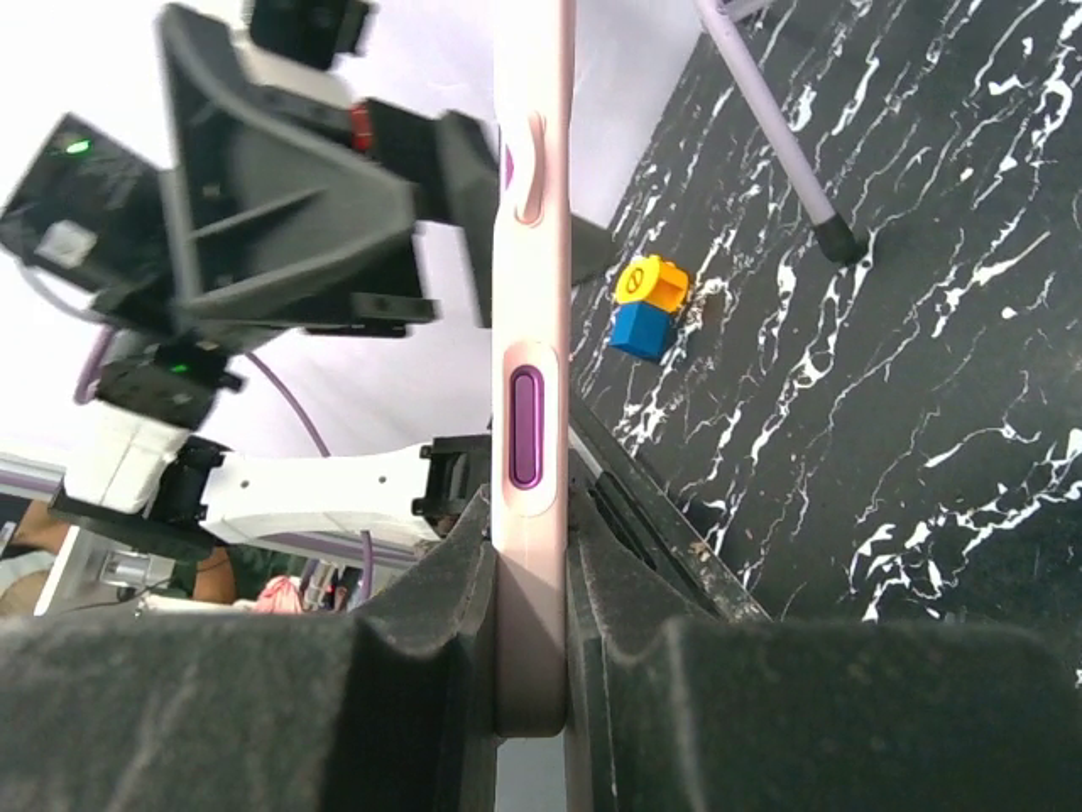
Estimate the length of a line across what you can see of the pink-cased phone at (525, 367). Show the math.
True size: about 1.1 cm
Edge pixels: (493, 367), (567, 368)
Apparent size = sqrt((567 - 493)^2 + (368 - 367)^2) = 74 px
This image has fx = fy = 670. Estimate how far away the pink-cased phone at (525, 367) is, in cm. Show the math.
Distance = focal length * true size / apparent size = 670 * 1.1 / 74 = 10.0 cm
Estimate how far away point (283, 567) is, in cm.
152.2
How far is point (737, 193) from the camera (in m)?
0.528
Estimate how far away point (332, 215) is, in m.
0.186
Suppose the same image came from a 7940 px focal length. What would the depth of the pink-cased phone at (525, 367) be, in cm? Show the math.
Distance = focal length * true size / apparent size = 7940 * 1.1 / 74 = 118.0 cm
